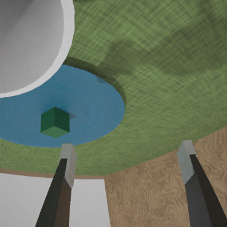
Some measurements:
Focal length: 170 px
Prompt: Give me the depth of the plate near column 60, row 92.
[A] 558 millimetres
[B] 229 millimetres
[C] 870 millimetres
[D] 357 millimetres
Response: [B]

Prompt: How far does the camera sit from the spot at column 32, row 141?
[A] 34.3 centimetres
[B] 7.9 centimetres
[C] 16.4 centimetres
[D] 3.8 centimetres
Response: [A]

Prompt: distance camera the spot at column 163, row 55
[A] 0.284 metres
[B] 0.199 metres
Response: [B]

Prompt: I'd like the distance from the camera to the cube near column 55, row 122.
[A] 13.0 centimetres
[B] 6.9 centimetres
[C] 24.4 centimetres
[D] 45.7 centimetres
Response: [C]

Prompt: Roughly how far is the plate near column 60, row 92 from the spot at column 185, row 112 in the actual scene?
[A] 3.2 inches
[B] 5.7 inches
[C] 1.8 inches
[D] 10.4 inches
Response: [D]

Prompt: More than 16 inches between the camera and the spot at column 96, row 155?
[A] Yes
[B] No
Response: [A]

